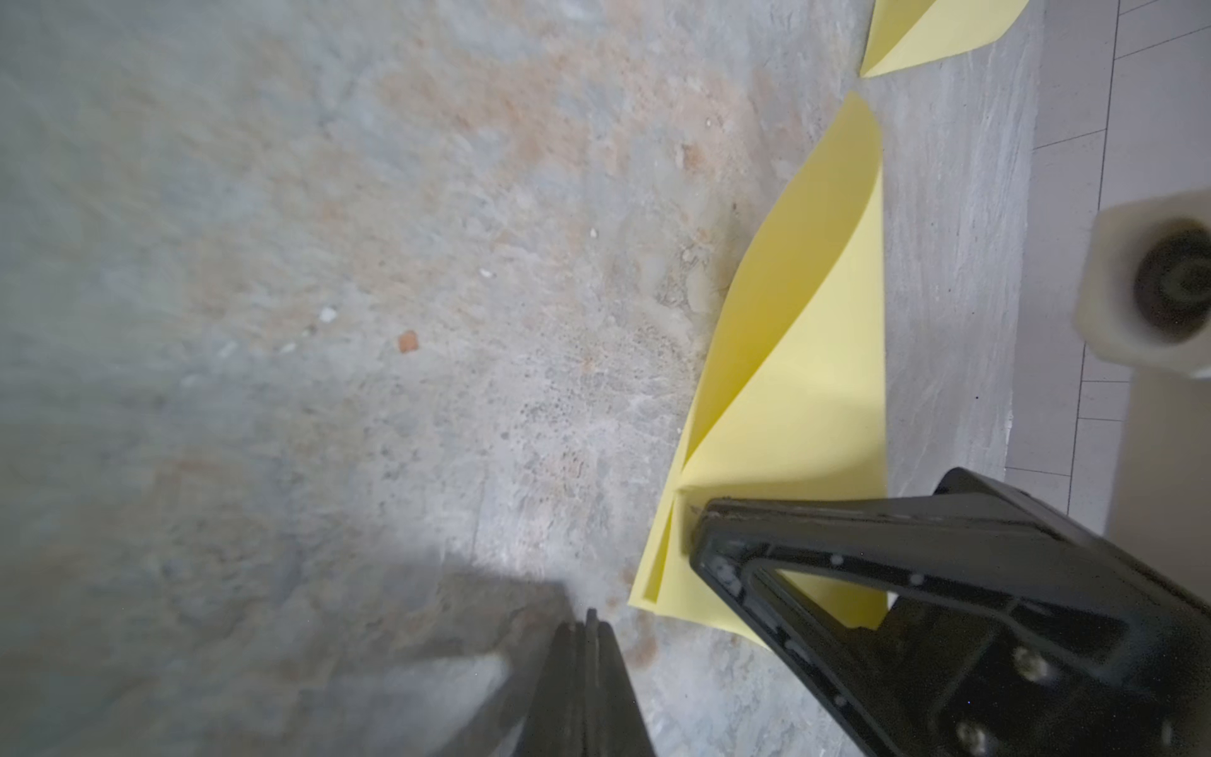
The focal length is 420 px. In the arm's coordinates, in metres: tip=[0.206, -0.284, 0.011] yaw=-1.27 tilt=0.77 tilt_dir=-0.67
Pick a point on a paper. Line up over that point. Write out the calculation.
Paper: pixel (918, 29)
Where the gripper would land: (589, 631)
Error right in the picture ~ 0.156 m
Error up in the picture ~ 0.181 m
Picture right, in the arm's axes = (cos(yaw), sin(yaw)) = (cos(-1.27), sin(-1.27)) = (0.296, -0.955)
Picture up, in the arm's axes = (-sin(yaw), cos(yaw)) = (0.955, 0.296)
Move = error right * picture right + error up * picture up = 0.156 * (0.296, -0.955) + 0.181 * (0.955, 0.296) = (0.219, -0.095) m
New position = tip + move = (0.206, -0.284) + (0.219, -0.095) = (0.425, -0.379) m
Length of the move = sqrt(0.219**2 + (-0.095)**2) = 0.239 m
Lined up to begin with (within 0.02 m)? 0.239 >= 0.02, so no
